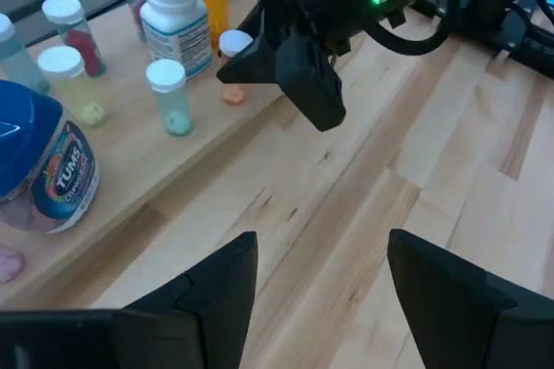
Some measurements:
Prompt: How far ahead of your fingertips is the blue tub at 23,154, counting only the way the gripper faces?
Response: Still 7.0 centimetres.

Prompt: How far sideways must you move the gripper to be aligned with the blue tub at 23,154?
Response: Close to 15.0 centimetres left.

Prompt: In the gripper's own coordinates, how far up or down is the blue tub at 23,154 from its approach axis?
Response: 1.3 centimetres up in the tool frame.

